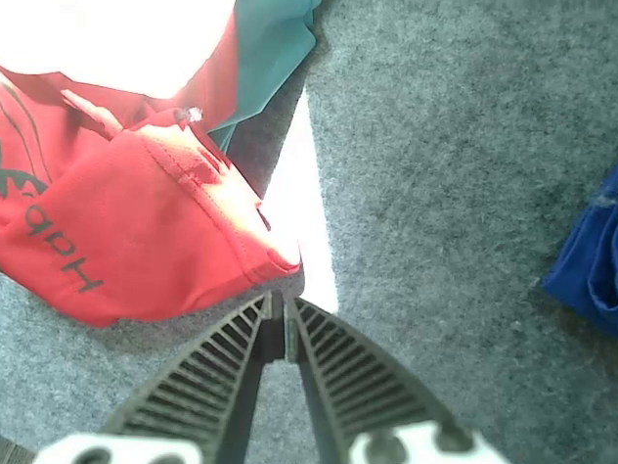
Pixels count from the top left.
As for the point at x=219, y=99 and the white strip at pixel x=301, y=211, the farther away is the white strip at pixel x=301, y=211.
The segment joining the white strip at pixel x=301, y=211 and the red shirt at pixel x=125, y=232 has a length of 0.097 meters.
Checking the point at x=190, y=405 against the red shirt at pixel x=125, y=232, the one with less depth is the point at x=190, y=405.
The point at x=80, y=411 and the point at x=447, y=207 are 0.254 meters apart.
